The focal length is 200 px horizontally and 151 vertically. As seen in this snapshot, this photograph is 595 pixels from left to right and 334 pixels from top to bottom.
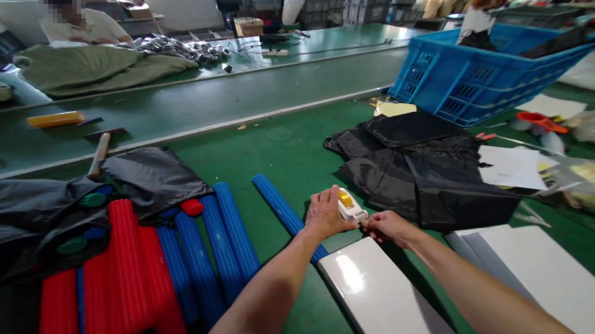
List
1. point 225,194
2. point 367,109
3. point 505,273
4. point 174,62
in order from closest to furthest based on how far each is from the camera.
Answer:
point 505,273 < point 225,194 < point 367,109 < point 174,62

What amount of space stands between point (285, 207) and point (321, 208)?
0.319ft

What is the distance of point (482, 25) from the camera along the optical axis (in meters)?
0.811

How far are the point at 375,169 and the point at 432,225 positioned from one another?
0.703 feet

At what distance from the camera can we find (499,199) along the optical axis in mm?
464

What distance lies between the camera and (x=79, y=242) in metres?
0.394

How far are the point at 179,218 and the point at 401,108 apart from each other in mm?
975

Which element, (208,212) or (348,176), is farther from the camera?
(348,176)

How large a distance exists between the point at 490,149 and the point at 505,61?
1.129 feet

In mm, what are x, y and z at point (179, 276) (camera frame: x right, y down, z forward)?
(-222, 273, 394)

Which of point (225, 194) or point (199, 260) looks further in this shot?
point (225, 194)

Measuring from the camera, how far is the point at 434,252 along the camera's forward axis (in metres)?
0.339

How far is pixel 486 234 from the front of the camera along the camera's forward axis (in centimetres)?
39.3

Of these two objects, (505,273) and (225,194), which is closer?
(505,273)

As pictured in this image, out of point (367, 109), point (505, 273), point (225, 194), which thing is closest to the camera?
point (505, 273)

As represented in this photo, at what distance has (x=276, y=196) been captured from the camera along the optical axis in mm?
527

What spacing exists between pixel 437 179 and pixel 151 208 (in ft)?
2.206

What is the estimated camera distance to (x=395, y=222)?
41.2 cm

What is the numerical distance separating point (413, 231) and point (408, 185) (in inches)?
7.10

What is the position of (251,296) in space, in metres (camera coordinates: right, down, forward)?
(-0.057, 0.215, 0.265)

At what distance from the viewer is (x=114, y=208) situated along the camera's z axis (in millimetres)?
432

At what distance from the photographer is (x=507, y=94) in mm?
666

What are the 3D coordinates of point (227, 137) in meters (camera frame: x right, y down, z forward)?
(-0.257, -0.146, 0.744)
